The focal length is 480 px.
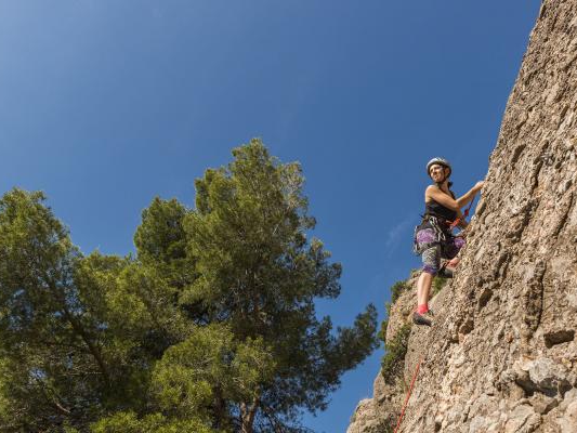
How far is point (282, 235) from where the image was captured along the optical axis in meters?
12.2

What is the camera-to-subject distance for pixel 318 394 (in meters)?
12.2

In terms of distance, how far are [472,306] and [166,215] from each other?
1219 centimetres

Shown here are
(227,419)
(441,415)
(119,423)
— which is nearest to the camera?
(441,415)

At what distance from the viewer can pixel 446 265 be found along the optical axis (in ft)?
14.5

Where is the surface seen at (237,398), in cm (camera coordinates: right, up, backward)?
(-99, -354, -926)

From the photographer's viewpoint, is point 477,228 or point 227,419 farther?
point 227,419

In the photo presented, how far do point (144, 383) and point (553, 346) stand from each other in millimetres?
7442

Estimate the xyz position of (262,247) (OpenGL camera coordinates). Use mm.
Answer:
(-651, -769, -11925)

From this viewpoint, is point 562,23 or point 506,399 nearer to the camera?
point 506,399

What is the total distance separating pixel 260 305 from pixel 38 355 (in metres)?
5.20

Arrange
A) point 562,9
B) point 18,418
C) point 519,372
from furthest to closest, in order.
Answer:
point 18,418, point 562,9, point 519,372

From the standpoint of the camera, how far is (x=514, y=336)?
263 cm

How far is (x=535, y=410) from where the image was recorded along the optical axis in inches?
89.7

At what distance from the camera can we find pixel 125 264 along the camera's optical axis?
13.1 metres

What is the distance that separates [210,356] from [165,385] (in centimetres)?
120

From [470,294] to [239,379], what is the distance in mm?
6631

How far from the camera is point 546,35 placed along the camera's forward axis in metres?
3.89

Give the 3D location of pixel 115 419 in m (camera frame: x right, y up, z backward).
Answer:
(-2.52, -2.96, -6.91)

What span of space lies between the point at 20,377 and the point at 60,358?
732 mm

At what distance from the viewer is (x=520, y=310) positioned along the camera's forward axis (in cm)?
266

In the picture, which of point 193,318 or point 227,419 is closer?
point 227,419

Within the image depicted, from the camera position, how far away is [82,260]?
28.9 ft
